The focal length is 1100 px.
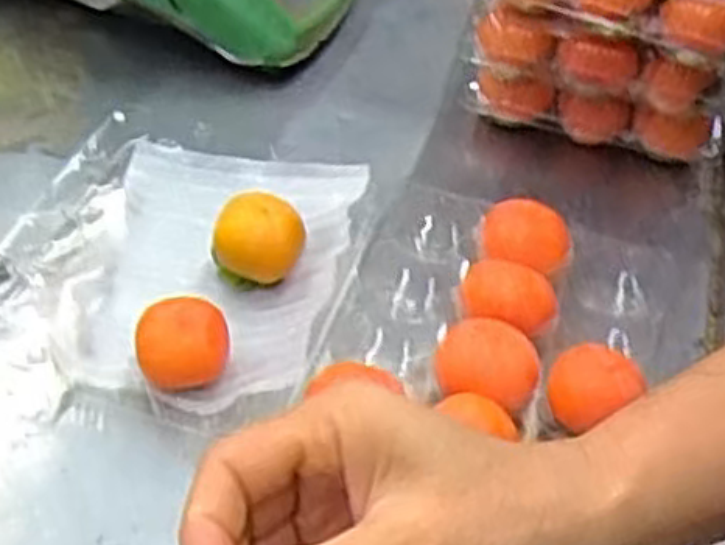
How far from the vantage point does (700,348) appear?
0.608 meters

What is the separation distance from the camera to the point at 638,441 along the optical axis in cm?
32.3

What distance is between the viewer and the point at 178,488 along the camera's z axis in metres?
0.511

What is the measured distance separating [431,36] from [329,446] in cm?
60.5

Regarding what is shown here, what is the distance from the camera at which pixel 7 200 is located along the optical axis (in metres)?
0.681

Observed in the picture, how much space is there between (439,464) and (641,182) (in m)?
0.481

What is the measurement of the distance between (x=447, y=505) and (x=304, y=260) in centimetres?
32.5

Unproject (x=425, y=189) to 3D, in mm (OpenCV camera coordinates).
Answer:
(38, -51, 677)

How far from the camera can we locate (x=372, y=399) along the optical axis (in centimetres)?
30.5

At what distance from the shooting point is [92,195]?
67.1 centimetres

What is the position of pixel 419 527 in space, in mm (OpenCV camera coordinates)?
(14, 65, 287)

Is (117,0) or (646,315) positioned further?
(117,0)

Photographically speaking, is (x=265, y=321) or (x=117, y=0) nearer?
(x=265, y=321)

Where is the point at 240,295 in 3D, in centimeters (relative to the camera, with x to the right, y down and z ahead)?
(-6.8, 1.2, 60.6)

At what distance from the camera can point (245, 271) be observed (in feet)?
1.986

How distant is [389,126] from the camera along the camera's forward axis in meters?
0.742

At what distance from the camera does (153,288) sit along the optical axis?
0.622 m

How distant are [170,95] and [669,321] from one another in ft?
1.174

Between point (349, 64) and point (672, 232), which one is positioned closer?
point (672, 232)

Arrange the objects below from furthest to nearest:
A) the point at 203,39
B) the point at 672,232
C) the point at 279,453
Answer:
1. the point at 203,39
2. the point at 672,232
3. the point at 279,453

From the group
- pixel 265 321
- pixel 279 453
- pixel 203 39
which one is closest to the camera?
pixel 279 453

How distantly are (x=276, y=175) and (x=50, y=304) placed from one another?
6.34 inches

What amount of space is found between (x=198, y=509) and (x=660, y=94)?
0.487 metres
